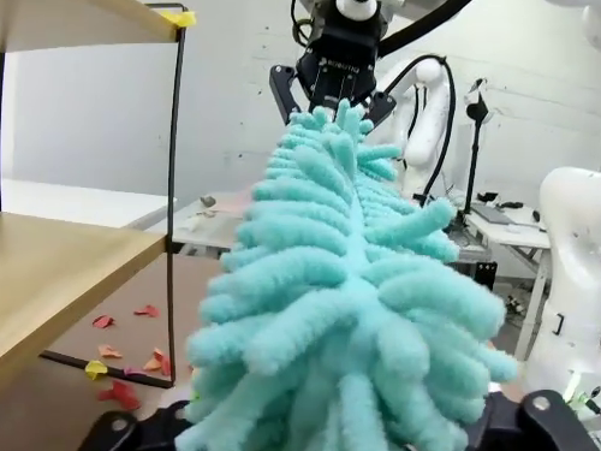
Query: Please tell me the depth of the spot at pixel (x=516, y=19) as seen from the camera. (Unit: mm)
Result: Close to 2835 mm.
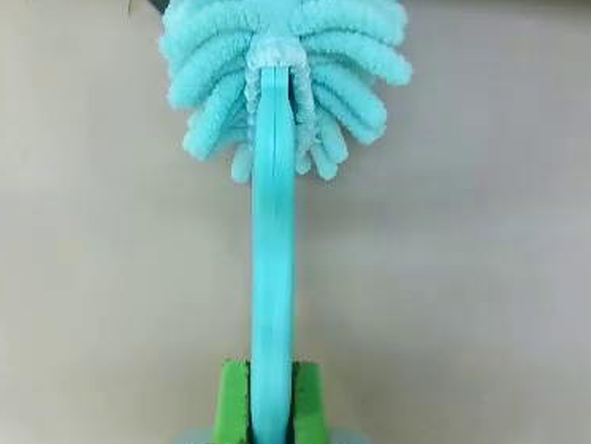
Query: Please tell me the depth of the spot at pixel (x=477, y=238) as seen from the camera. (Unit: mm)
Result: Close to 207 mm.
